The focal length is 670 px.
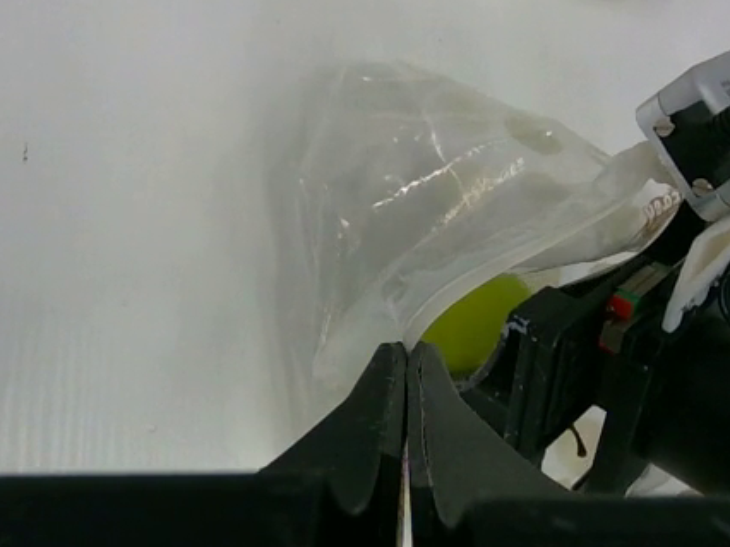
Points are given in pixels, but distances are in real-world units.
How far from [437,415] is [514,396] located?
0.340 ft

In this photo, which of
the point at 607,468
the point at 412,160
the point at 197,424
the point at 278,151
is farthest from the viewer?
the point at 412,160

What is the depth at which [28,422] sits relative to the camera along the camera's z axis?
25.2 cm

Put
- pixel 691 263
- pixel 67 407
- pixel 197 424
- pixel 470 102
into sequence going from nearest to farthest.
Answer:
pixel 691 263, pixel 67 407, pixel 197 424, pixel 470 102

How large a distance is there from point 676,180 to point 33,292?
22.7cm

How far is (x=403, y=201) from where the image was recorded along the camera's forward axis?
0.338m

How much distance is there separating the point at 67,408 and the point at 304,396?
0.096 meters

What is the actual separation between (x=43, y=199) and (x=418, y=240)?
170 millimetres

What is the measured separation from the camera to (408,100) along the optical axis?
1.137 feet

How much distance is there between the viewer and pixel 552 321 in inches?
7.38

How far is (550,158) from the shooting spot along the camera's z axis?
0.385m

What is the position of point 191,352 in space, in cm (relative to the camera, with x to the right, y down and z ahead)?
(-7.2, 3.3, 28.2)

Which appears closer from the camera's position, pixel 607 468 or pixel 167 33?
pixel 607 468

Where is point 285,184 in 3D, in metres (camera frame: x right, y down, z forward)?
(-0.036, -0.041, 0.310)

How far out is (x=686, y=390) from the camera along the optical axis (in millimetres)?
204

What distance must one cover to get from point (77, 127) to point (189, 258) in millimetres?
67

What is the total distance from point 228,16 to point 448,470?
276 millimetres

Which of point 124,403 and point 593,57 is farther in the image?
point 593,57

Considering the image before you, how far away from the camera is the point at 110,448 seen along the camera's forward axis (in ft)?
0.864

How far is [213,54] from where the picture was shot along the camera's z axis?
11.82 inches

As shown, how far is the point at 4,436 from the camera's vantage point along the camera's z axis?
9.74 inches

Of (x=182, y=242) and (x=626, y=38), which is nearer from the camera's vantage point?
(x=182, y=242)

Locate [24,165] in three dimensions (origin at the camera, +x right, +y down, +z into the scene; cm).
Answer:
(-12.9, -4.1, 26.0)
